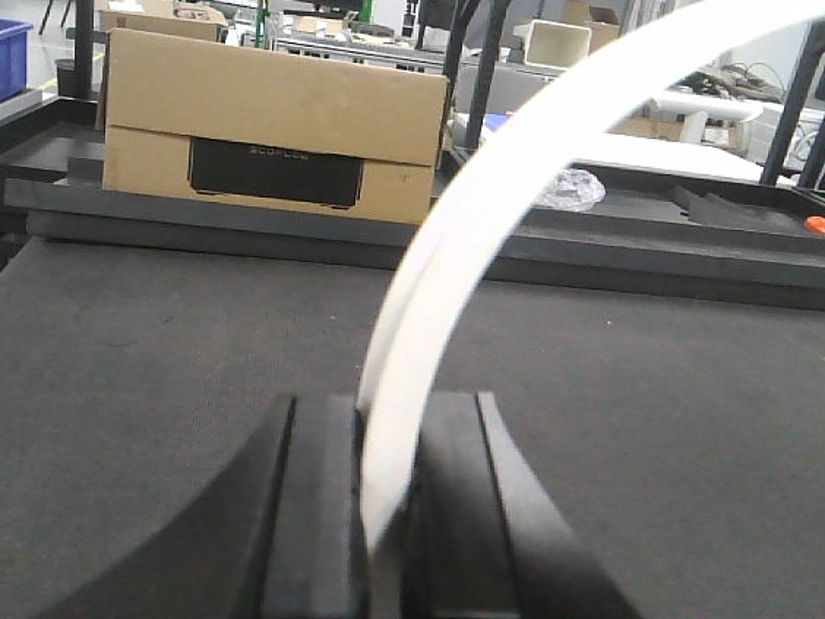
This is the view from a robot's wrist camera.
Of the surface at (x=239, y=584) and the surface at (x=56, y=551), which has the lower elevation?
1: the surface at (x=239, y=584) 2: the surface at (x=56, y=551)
2
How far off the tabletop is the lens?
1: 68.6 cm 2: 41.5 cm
2
